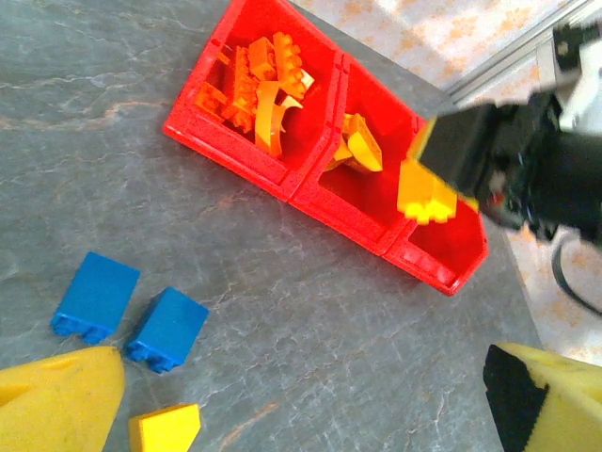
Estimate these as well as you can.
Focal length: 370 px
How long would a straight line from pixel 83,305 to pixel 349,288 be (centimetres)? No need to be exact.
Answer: The distance is about 25 centimetres.
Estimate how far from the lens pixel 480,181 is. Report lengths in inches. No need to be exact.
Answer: Its depth is about 9 inches.
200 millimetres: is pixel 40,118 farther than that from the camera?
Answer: yes
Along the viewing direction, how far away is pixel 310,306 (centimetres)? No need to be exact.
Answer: It's roughly 34 centimetres from the lens.
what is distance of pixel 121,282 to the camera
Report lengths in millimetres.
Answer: The camera is 217 millimetres from pixel 121,282.
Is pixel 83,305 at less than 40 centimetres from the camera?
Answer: yes
